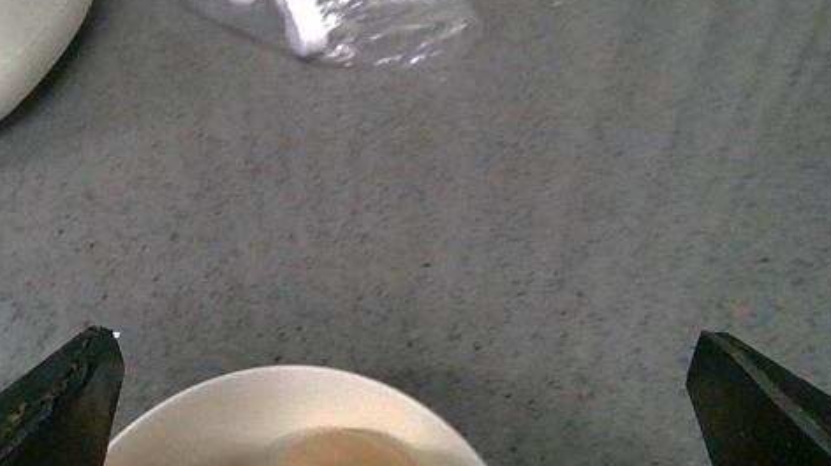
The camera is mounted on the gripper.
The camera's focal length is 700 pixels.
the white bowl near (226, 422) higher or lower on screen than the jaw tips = lower
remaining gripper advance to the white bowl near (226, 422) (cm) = 6
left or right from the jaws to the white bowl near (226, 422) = left
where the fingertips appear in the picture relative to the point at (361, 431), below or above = above
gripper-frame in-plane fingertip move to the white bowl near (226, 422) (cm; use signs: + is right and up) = -4, -9
